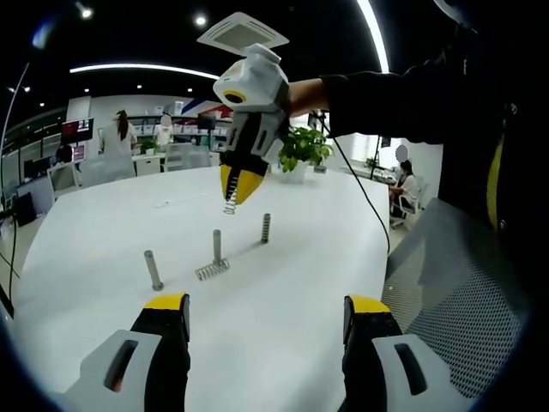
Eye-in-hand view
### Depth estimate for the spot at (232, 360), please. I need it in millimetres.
132 mm

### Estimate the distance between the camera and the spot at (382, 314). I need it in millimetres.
75 mm

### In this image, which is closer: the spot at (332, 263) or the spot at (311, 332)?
the spot at (311, 332)

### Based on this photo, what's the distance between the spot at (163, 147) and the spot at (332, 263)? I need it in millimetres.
3634 mm

